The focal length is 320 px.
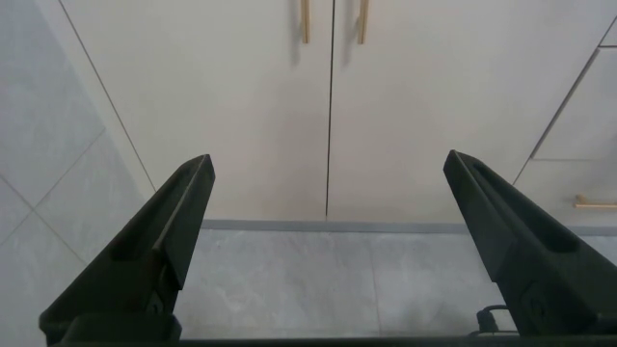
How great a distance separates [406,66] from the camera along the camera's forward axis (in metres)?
0.49

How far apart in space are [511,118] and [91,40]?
2.311 feet

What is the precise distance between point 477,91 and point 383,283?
484mm

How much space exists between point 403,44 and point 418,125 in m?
0.15

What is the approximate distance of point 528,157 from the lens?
0.61 meters

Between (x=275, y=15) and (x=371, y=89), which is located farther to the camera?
(x=371, y=89)

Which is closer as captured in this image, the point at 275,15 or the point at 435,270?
the point at 275,15

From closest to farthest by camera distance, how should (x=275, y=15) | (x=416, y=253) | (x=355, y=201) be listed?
(x=275, y=15), (x=355, y=201), (x=416, y=253)

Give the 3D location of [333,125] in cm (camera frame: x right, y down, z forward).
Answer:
(4.7, -9.3, 56.7)

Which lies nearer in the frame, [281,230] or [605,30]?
[605,30]

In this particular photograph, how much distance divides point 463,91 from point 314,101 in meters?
0.24

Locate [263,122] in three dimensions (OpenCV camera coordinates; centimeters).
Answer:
(-7.8, -9.8, 56.7)

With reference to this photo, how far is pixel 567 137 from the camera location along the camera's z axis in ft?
1.88

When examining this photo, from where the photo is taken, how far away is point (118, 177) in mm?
651

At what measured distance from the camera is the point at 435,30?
0.45 metres

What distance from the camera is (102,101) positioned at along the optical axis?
55.3cm

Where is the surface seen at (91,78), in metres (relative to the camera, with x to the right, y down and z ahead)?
(-0.362, -0.166, 0.523)

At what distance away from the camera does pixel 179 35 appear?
0.46m

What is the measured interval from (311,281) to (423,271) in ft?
0.93

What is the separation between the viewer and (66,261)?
1.745 ft

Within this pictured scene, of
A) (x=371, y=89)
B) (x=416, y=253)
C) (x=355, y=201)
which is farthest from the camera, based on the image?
(x=416, y=253)

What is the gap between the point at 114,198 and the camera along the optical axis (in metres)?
0.64

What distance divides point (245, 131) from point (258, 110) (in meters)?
0.06
